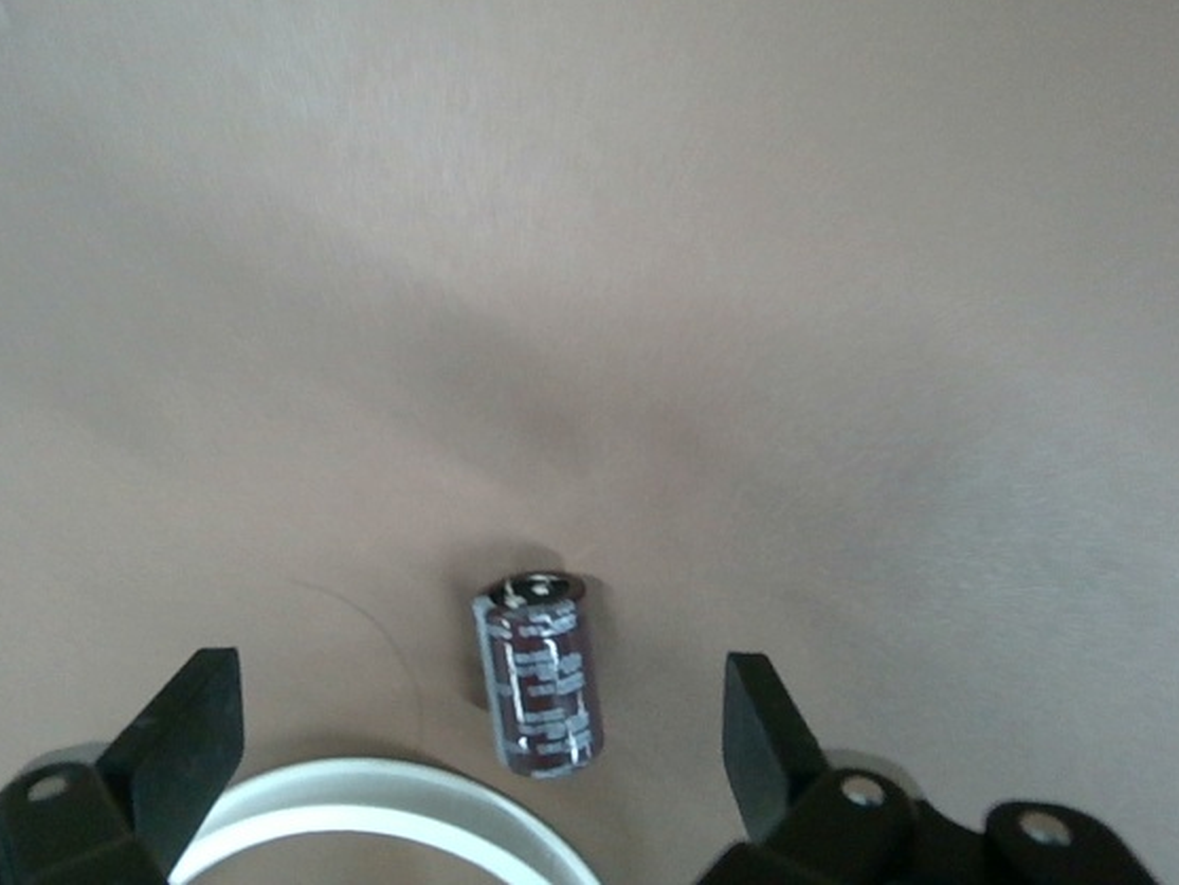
**Question:** Could you tell me how long the capacitor is in the real world, in inches?
**Answer:** 2.0 in

**Question:** Exceeds 0.48 in in width: the capacitor? Answer yes or no.
**Answer:** yes

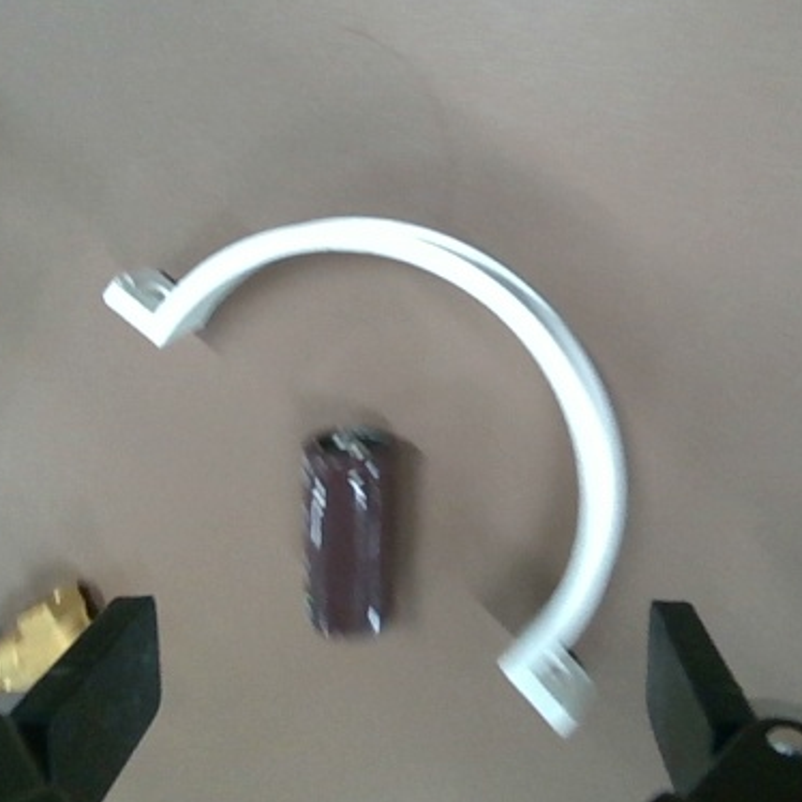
**Question:** Could you tell me how long the dark cylindrical electrolytic capacitor is in the real world, in inches?
**Answer:** 2.6 in

**Question:** Exceeds 0.5 in in width: the dark cylindrical electrolytic capacitor? Answer yes or no.
**Answer:** yes

